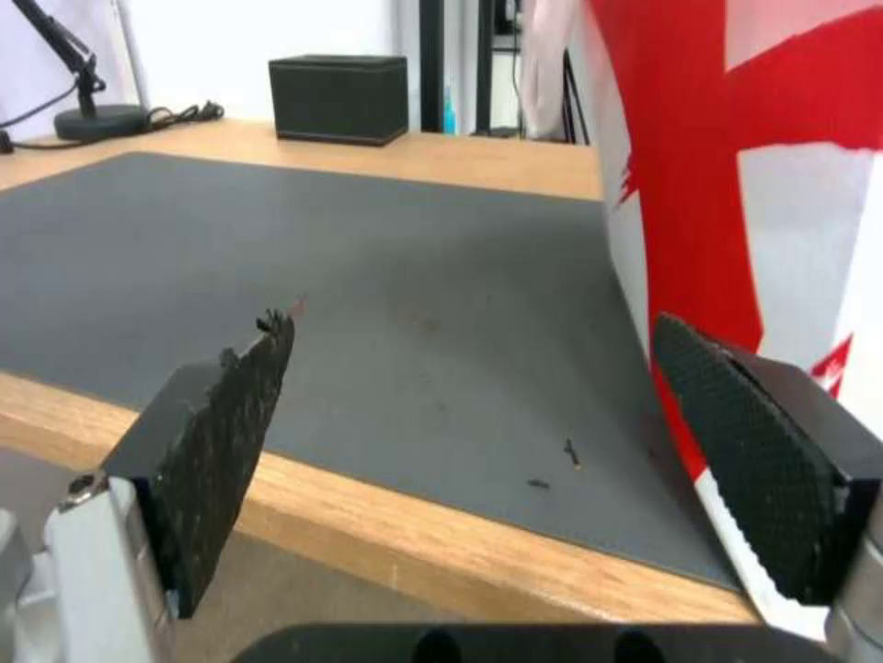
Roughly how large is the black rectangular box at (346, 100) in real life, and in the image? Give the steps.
Real size: about 22.4 cm
Opposite edges: (273, 100), (407, 100)
Size in pixels = 407 - 273 = 134 px
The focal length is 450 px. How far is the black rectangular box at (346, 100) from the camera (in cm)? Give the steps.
Depth = focal length * real size / size in pixels = 450 * 22.4 / 134 = 75.2 cm
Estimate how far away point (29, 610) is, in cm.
6.3
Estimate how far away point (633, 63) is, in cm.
21.4
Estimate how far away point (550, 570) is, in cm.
19.3
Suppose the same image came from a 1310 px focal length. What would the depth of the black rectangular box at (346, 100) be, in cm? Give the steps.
Depth = focal length * real size / size in pixels = 1310 * 22.4 / 134 = 219.0 cm
